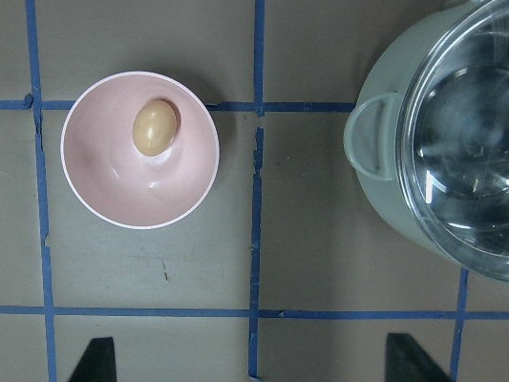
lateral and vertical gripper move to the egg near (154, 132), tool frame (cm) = left by 7.1, then up by 8.4
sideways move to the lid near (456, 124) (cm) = right by 22.8
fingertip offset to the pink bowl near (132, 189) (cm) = left by 9.9, then up by 2.3, then forward by 31.8
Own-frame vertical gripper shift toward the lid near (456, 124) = up
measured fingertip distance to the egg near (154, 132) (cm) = 31.1
